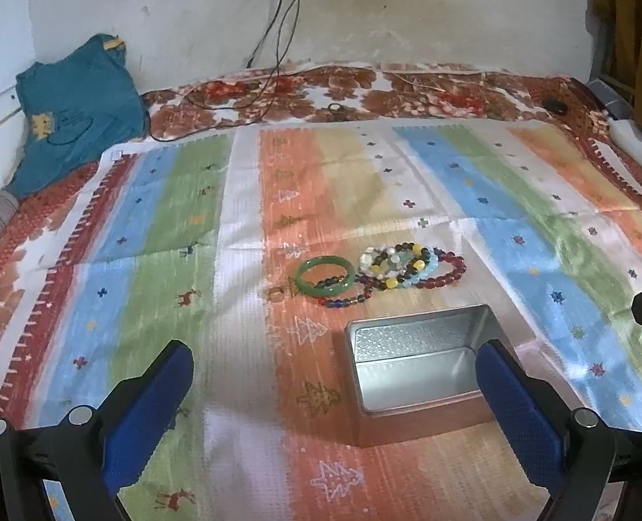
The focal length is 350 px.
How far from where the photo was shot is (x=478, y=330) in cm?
31.8

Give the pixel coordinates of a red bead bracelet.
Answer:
[445, 272]

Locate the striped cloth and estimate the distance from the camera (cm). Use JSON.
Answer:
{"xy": [238, 469], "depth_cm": 24.7}

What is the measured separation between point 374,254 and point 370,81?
0.711m

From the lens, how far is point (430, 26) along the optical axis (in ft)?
2.995

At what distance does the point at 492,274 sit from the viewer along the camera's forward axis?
41.3 centimetres

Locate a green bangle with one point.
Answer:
(323,275)

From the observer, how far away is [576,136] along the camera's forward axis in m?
0.775

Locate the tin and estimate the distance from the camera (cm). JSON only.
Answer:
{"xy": [416, 373], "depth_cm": 32.5}

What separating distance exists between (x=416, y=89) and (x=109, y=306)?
0.953 meters

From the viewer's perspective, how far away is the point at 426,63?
0.999 m

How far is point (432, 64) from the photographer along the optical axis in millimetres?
994

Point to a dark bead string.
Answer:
[348,300]

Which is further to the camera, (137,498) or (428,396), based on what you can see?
(428,396)

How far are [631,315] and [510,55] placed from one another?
1.066 meters

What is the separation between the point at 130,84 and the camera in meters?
0.876

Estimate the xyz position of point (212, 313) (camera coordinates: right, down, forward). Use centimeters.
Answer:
(-12.5, 6.1, 38.5)

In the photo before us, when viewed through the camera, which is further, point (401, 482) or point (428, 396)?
point (428, 396)

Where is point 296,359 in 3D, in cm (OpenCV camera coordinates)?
(-2.5, 10.0, 34.0)

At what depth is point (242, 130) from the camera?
76.0 cm

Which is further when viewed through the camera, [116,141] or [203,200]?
[116,141]

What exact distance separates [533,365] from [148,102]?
1.117 metres
